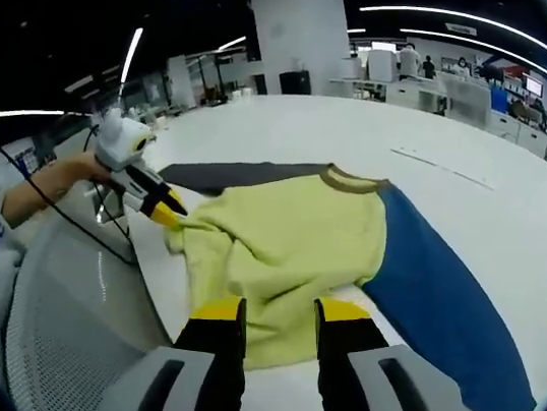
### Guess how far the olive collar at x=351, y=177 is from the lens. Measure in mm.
Around 381 mm.

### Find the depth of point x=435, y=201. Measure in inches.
Around 11.4 in.

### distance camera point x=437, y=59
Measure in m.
Estimated at 3.528 m.

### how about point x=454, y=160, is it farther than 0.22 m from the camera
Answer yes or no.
yes

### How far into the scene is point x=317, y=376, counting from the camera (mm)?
142 mm or so.

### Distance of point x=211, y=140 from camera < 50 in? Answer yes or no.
yes

